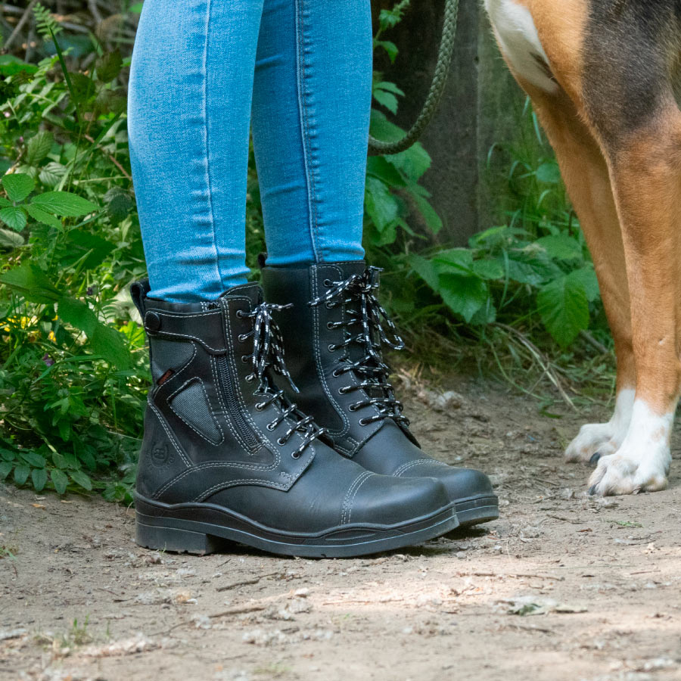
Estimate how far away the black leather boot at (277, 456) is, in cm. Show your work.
Opposite edges: (135, 517), (457, 517)
Actual size ~ 26.7 cm
Apparent size = 457 - 135 = 322 px
Focal length ~ 4030 px
Depth = focal length * actual size / apparent size = 4030 * 26.7 / 322 = 334.2 cm
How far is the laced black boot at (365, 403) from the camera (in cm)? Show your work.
Opposite edges: (323, 263), (461, 527)
Actual size ~ 25.2 cm
Apparent size = sqrt((461 - 323)**2 + (527 - 263)**2) = 298 px
Depth = focal length * actual size / apparent size = 4030 * 25.2 / 298 = 340.8 cm
